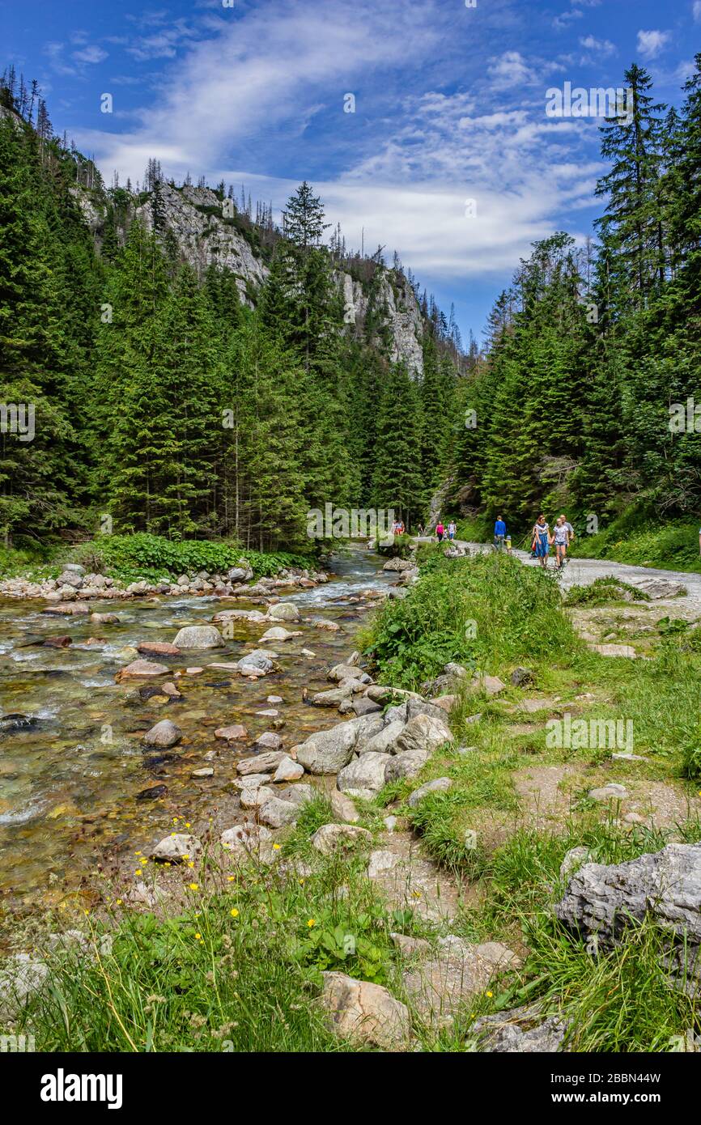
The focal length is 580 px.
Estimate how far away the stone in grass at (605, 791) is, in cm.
502.3
